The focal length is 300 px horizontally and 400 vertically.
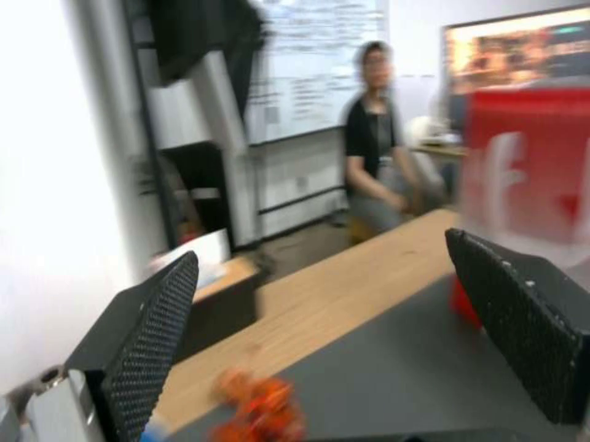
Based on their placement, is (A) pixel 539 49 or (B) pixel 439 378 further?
(A) pixel 539 49

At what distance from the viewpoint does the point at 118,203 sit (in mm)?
550

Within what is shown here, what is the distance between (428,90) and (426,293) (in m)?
2.714

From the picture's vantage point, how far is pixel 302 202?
9.342ft

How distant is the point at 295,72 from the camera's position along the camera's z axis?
2467mm

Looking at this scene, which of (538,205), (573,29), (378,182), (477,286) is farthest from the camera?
(378,182)

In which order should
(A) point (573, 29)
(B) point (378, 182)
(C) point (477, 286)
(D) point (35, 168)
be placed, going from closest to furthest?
(C) point (477, 286) → (D) point (35, 168) → (A) point (573, 29) → (B) point (378, 182)

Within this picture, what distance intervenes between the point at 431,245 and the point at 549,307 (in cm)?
77.4

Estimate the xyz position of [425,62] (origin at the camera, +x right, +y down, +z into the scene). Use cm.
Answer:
(124.0, -118.1, 288.0)

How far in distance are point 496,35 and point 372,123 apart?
2.297 ft

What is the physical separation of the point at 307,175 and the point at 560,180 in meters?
2.492

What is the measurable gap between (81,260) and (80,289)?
4.0 centimetres

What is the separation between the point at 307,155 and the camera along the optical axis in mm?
2769

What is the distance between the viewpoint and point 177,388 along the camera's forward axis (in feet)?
1.538

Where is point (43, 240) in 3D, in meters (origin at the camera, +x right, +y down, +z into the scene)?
(-0.429, 0.019, 0.498)

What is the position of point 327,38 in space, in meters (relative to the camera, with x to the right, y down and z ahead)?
(0.259, -1.179, 2.511)

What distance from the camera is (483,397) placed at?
1.353ft

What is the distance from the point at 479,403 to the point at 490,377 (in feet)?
0.170

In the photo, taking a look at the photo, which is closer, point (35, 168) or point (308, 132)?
point (35, 168)

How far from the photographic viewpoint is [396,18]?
2.711 meters

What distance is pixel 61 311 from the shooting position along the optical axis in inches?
20.60

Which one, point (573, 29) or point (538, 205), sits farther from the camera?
point (573, 29)

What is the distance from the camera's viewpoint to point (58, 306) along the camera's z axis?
52.0 centimetres
